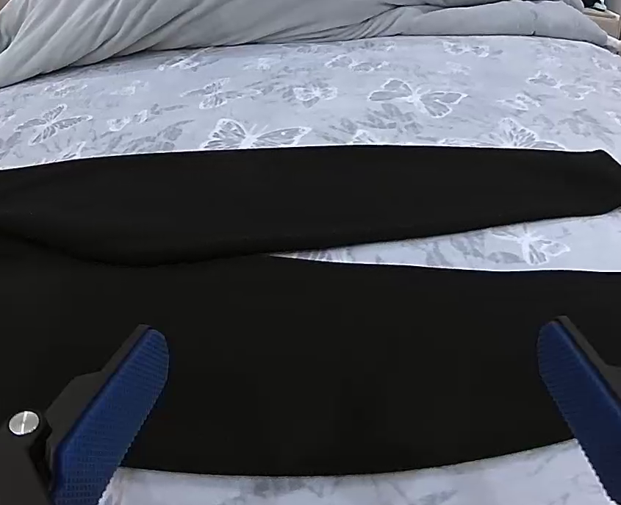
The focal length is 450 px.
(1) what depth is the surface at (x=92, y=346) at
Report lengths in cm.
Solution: 29.1 cm
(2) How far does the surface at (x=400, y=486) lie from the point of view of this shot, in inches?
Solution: 8.7 in
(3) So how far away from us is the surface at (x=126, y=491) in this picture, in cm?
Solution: 22.1 cm
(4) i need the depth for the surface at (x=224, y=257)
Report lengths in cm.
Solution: 35.4 cm
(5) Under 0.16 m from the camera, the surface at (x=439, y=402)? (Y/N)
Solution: N
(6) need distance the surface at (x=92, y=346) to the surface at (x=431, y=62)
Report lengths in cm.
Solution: 74.3 cm
